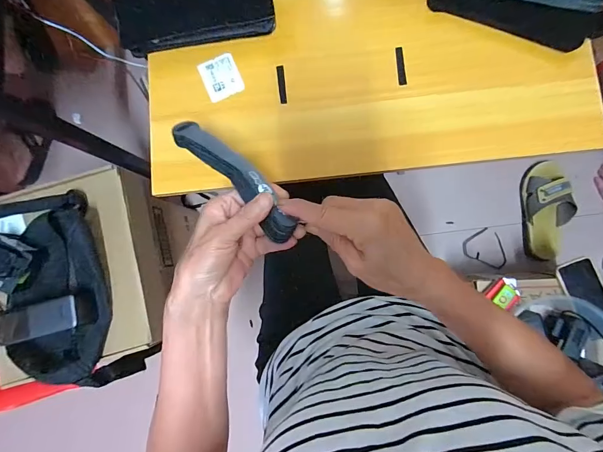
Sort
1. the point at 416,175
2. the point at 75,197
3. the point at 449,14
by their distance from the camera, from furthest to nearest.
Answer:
the point at 416,175 > the point at 75,197 > the point at 449,14

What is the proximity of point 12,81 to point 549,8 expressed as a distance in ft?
3.860

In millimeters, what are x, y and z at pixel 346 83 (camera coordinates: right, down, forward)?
(63, -191, 433)

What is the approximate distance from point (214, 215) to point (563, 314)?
0.718 metres

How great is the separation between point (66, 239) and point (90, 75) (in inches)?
25.16

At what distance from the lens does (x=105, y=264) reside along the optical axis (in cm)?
60.2

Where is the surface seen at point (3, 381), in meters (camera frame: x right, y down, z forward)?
(-0.490, 0.258, 0.605)

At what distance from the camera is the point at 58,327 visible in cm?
56.6

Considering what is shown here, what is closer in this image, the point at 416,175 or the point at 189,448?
the point at 189,448

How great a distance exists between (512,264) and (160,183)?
858mm

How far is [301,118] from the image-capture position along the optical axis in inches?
17.39

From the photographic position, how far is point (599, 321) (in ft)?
1.955

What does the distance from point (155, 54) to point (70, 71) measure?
0.679 metres

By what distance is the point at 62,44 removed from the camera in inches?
35.80

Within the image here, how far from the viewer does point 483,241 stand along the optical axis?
859mm

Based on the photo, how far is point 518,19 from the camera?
1.316ft

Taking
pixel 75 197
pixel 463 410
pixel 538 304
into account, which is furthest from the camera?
pixel 538 304

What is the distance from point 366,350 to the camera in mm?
345

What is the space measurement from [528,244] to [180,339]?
88.1 centimetres

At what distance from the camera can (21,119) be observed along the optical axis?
986mm

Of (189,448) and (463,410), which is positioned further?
(189,448)

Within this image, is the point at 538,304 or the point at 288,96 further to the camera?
the point at 538,304

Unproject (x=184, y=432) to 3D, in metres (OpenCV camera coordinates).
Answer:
(-0.099, 0.179, 0.301)
